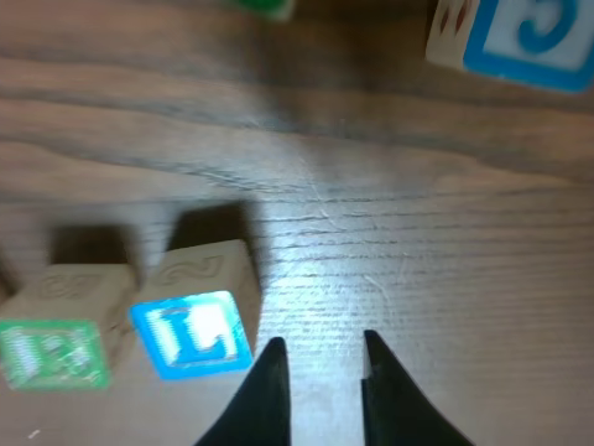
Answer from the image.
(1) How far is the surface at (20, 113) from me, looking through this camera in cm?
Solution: 12.3 centimetres, roughly.
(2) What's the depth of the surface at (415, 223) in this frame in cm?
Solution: Estimated at 13.5 centimetres.
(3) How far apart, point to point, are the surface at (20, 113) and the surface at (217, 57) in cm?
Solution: approx 6.3 centimetres
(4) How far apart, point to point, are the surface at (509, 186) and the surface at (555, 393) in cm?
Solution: Around 10.4 centimetres.
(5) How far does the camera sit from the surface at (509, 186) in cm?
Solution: Roughly 12.8 centimetres.
